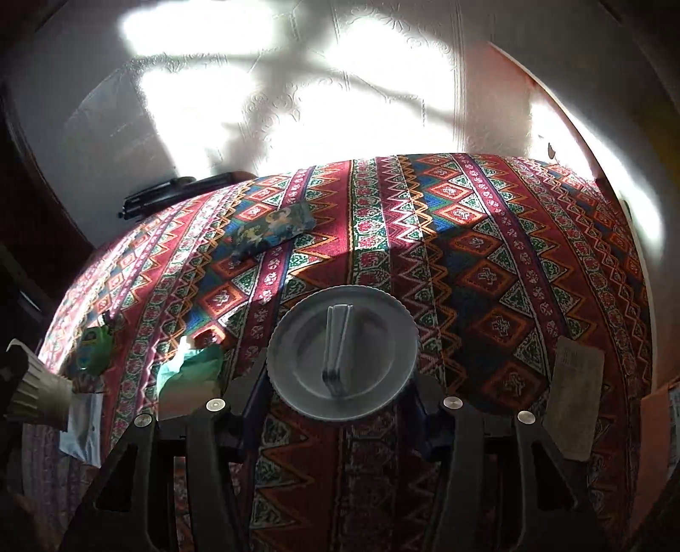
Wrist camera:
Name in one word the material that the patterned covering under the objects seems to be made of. Fabric
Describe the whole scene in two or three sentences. A dark gripper holds a round grey lid-like object over a surface covered with a colourful patterned cloth. Several small items lie around on the cloth, including a camouflage-like patterned item and a green and white packet. Bright sunlight and shadows fall across the pale wall behind.
Measure how far the patterned pouch at (272, 229) and the grey round lid at (306, 353) are from each other. (in cm) The vector from the patterned pouch at (272, 229) to the grey round lid at (306, 353) has a length of 16.8cm.
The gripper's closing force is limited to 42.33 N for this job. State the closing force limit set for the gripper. 42.33 N
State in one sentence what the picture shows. The picture shows a gripper with a round grey object between its jaws, above a brightly patterned cloth with various small items on it.
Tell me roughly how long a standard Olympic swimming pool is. A standard Olympic swimming pool is 50 metres long.
Find the depth of the grey round lid at (306, 353). (in cm) Judging by eye, the grey round lid at (306, 353) is 9.3cm from the camera.
what's the real distance the surface at (121, 319) to the green-and-white plastic bag at (191, 365)
(in cm) The estimated distance from the green-and-white plastic bag at (191, 365) to the surface at (121, 319) is 15.4cm.
